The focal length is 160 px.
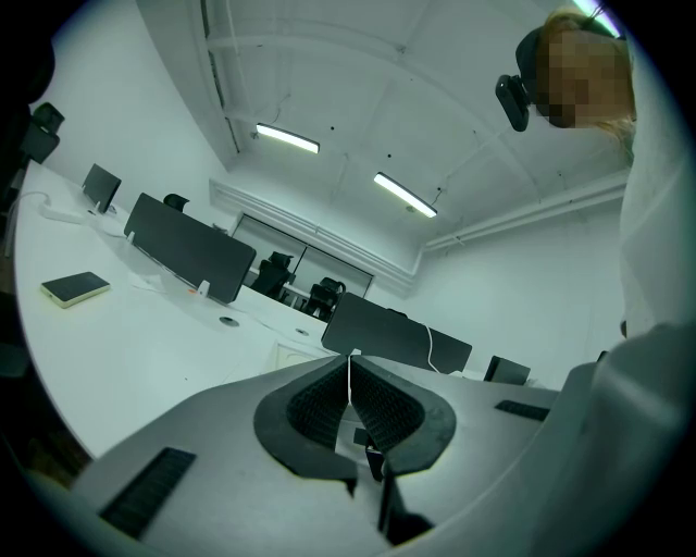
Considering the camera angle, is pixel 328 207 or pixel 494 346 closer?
pixel 494 346

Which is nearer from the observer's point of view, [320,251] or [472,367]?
[472,367]

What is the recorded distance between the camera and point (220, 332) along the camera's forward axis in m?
0.363

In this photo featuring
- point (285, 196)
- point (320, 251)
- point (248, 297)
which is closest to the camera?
point (248, 297)

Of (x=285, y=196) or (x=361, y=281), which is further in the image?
(x=361, y=281)

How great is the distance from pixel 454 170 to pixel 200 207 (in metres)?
4.784

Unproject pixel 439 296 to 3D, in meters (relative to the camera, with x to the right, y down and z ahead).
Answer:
(1.757, 0.369, 2.871)

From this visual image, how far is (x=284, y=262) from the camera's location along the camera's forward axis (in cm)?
152.3

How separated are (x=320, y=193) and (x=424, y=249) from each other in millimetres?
2671

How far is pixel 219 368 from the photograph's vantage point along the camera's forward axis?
24.1 cm

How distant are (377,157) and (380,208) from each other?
1194mm

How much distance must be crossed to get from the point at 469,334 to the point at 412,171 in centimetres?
275.4

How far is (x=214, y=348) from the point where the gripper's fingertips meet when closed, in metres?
0.363

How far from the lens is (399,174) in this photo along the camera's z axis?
8.544 ft

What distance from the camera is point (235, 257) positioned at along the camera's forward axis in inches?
21.49

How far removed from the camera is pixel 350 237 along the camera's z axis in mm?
3444

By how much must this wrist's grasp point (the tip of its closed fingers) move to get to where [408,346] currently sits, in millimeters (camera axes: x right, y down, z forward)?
(255, 247, 544)

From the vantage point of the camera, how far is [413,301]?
3.509 meters

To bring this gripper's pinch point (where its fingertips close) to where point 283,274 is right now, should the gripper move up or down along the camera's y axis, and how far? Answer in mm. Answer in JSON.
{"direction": "up", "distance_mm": 76}

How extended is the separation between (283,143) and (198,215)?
235.1 centimetres

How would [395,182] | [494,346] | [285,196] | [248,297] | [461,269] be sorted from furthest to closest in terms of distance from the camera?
[285,196] > [461,269] > [395,182] > [494,346] > [248,297]

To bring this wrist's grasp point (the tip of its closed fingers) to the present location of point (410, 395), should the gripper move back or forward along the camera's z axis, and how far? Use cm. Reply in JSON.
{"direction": "back", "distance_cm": 5.0}

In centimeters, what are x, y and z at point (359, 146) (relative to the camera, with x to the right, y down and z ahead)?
(20.7, -224.2, 237.7)

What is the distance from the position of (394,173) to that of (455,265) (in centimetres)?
207.6

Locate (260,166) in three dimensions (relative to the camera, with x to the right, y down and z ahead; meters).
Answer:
(-1.994, -2.534, 3.108)

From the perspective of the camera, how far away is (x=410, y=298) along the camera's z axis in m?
3.660

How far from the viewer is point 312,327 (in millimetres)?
871
